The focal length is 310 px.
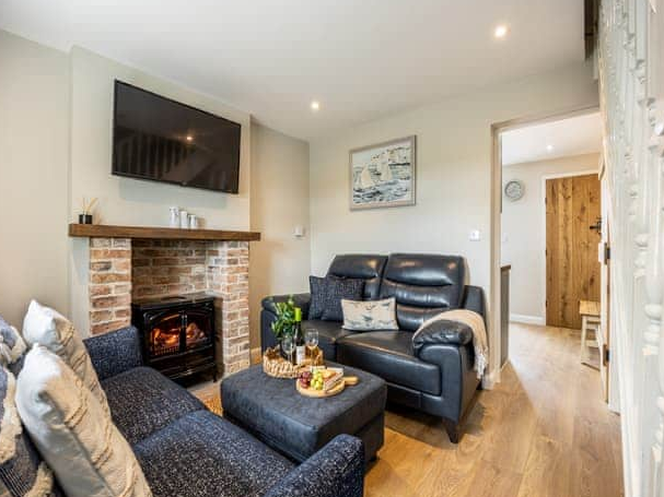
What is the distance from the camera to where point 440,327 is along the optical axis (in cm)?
190

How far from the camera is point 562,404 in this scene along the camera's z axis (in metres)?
2.25

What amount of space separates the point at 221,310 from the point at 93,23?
87.9 inches

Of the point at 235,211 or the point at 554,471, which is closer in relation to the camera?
the point at 554,471

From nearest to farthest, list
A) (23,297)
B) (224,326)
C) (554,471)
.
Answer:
(554,471) → (23,297) → (224,326)

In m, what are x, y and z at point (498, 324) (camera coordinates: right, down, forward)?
(1.48, 0.68, 2.71)

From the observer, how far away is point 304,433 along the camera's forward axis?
1277 millimetres

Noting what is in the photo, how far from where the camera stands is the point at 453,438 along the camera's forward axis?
1837 millimetres

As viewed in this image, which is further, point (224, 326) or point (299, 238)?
point (299, 238)

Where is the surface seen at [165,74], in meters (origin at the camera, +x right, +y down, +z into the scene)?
(-1.34, -1.40, 2.50)

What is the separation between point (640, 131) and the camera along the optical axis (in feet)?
2.20

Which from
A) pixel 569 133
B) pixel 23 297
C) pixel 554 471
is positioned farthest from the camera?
pixel 569 133

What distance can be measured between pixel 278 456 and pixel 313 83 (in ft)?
8.65

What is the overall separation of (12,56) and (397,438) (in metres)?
3.47

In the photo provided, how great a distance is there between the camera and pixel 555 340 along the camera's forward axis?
149 inches

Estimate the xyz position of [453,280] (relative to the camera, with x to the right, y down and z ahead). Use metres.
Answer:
(1.02, 0.27, 2.56)

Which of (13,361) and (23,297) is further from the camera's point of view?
(23,297)

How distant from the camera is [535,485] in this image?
1.51 m

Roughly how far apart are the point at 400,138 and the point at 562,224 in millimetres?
2978

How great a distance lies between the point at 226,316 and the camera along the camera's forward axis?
9.28ft

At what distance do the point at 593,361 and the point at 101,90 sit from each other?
4.95m

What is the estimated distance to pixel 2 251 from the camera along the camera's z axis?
198 cm

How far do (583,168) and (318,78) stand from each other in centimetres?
399
